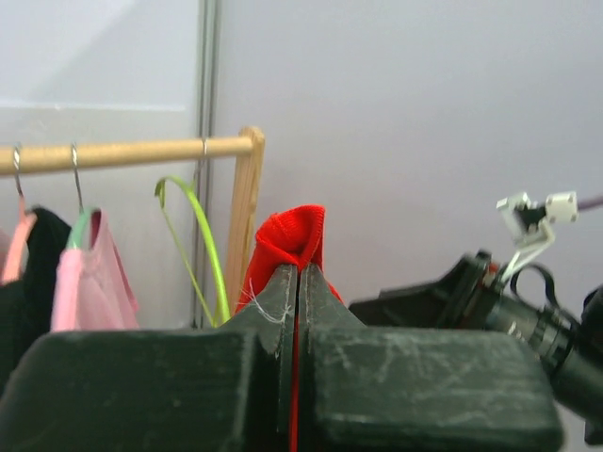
Quick check: how far is the spot at pixel (322,15) from the spot at pixel (63,185)?
1: 53.7 centimeters
2: 88.2 centimeters
3: 144.8 centimeters
1
What distance is the spot at pixel (236,49) from the camera at?
1: 153.8 centimeters
2: 75.6 centimeters
2
Depth reading at the spot at pixel (484,413)?
1: 1.1 centimeters
2: 3.0 centimeters
3: 1.8 centimeters
4: 0.6 centimeters
2
Work out how far the spot at pixel (305,119) is from the camera's viewpoint.
1: 215.7 centimeters
2: 71.2 centimeters
3: 40.9 centimeters
4: 124.0 centimeters
2
If you measured from the camera, would the spot at pixel (90,240) or the spot at pixel (521,336) be closer?
1: the spot at pixel (521,336)
2: the spot at pixel (90,240)
1
Please tell me the depth of the spot at pixel (322,15) as seen from the camera.
1: 36.9 centimeters
2: 195.8 centimeters
3: 112.3 centimeters
4: 64.4 centimeters
4
